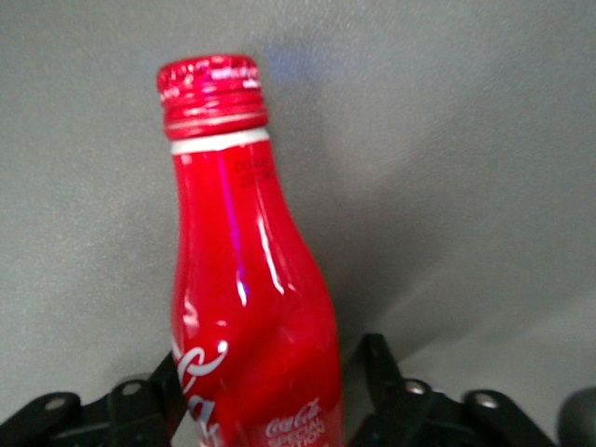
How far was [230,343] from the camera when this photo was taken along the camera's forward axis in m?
0.095

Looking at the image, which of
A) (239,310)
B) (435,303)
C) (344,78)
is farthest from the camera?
(435,303)

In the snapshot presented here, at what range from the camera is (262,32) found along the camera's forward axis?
0.373ft

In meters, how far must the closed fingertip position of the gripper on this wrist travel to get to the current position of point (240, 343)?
0.064

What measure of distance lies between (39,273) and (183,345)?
0.077 meters

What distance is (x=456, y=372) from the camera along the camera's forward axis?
5.84 inches

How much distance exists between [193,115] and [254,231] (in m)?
0.035

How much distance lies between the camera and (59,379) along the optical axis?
0.147m

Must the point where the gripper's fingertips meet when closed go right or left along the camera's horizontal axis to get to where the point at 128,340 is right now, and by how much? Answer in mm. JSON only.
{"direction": "left", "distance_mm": 60}

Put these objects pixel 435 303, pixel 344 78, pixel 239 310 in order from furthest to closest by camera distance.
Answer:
pixel 435 303
pixel 344 78
pixel 239 310

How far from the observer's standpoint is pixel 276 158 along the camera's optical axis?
0.408ft

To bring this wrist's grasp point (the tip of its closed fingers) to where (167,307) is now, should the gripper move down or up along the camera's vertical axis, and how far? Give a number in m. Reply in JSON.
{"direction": "up", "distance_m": 0.021}

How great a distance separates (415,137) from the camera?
0.123 metres

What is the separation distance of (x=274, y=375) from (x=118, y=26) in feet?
0.384

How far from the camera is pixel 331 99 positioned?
4.70 inches

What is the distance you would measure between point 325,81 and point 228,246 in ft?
0.208

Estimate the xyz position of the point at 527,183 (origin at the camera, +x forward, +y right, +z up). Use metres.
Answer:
(0.128, 0.081, 0.014)

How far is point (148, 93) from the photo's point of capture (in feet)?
0.387

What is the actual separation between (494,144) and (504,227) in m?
0.031

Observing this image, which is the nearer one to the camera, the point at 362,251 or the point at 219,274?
the point at 219,274

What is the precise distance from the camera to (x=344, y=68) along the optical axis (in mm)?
117

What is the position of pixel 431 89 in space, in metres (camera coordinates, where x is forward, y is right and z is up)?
(0.119, 0.043, 0.045)

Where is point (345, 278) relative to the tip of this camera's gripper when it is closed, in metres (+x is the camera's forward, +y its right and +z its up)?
(-0.018, 0.026, 0.032)

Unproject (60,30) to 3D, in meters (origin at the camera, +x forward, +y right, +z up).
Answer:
(0.113, -0.077, 0.062)

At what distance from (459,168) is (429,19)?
0.050m

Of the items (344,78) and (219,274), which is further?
(344,78)
